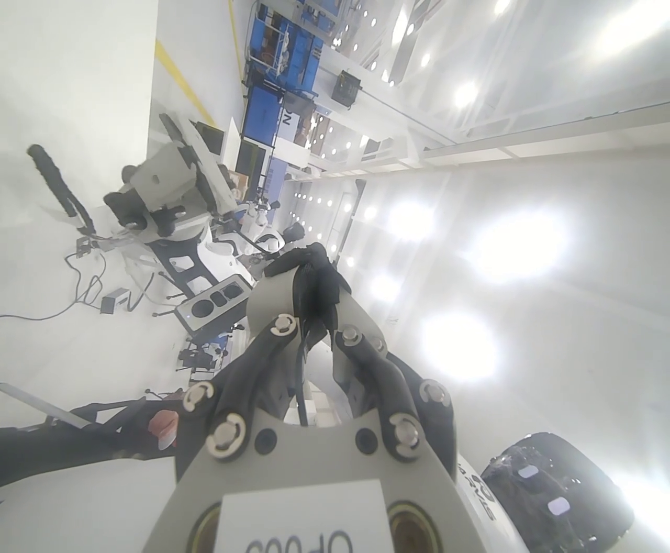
1. In terms of distance to the camera, which is greater: point [188, 275] or point [216, 317]?
a. point [216, 317] b. point [188, 275]
b
2. What distance is point [90, 370] from the camera at?
a. 0.99 m b. 1.72 m
b
3. point [119, 387] or point [287, 56] nearer to camera
a. point [287, 56] b. point [119, 387]
b
4. Which sits further from the lens, point [495, 134] or point [208, 273]?
a. point [495, 134] b. point [208, 273]
a
5. Between point [188, 275] and point [287, 56], what's the distance?
a. 5.80 m b. 12.01 m c. 2.80 m d. 24.86 m
a
6. How far is point [90, 370] from point [216, 317]?
a. 1.13 m b. 2.30 m
b
7. Measure how far point [208, 273] and point [119, 387] are from each other.
a. 0.86 m b. 1.58 m c. 2.91 m d. 0.47 m
c
